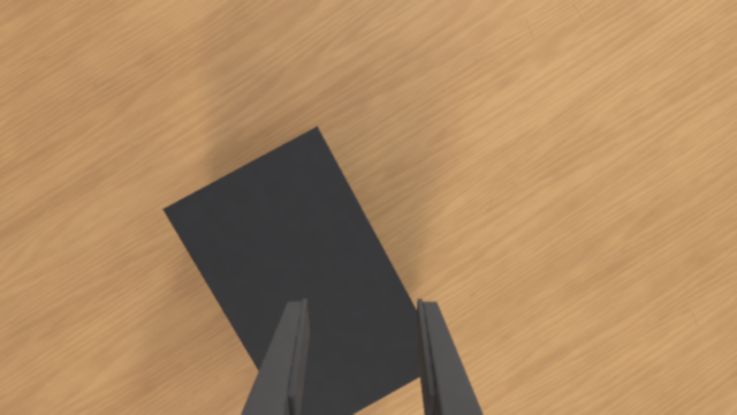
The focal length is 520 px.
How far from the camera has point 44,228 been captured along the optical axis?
1.073ft

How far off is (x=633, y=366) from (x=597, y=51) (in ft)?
0.72

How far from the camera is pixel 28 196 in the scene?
32.4cm

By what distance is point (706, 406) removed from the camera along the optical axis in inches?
14.93

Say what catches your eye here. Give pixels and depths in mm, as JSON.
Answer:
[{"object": "box", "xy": [296, 254], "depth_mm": 243}]

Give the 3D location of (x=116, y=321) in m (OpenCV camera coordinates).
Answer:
(-0.162, 0.073, 0.336)

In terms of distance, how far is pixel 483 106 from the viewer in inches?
13.57

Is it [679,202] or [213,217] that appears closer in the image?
[213,217]

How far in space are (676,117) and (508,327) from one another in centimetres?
18.4

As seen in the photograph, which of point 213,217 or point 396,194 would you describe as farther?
point 396,194

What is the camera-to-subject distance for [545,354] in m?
0.36

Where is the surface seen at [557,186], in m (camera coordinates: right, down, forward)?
(0.128, -0.014, 0.354)

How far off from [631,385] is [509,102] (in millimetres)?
219

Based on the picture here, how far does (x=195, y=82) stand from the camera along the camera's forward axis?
327mm

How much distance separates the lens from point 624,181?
35.8 cm

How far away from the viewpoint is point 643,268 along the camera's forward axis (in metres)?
0.36

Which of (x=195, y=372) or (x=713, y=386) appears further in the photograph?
(x=713, y=386)
